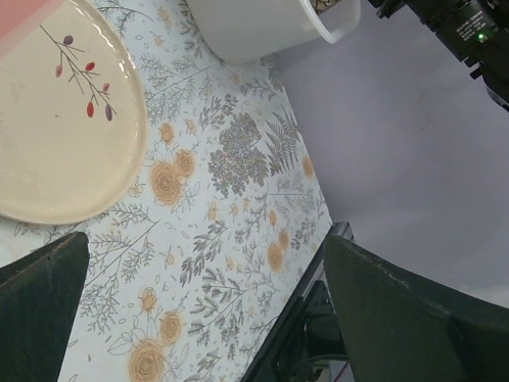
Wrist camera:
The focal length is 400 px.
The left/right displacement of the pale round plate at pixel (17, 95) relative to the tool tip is 14 centimetres left.
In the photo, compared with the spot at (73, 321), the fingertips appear higher.
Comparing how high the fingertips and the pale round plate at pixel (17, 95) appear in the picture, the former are lower.
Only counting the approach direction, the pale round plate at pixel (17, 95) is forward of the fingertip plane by 17 centimetres.
